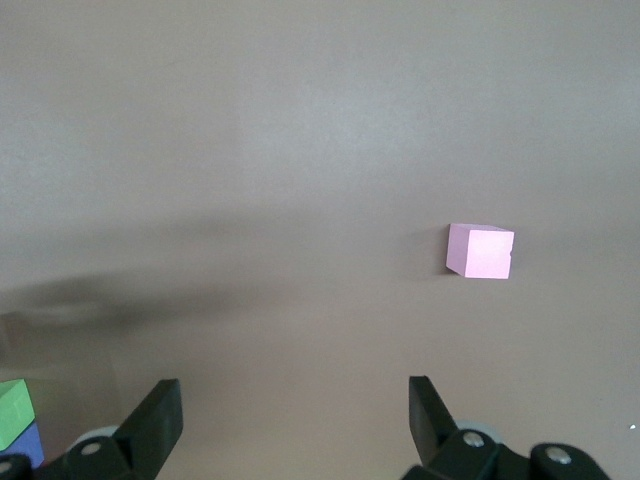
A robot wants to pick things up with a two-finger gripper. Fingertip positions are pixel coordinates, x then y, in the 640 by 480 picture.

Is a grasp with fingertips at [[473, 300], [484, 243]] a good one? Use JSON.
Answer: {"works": false, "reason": "finger_hits_object"}

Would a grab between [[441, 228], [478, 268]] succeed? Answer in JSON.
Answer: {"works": false, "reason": "finger_hits_object"}

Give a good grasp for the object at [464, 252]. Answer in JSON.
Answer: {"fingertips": [[461, 279], [486, 217]]}

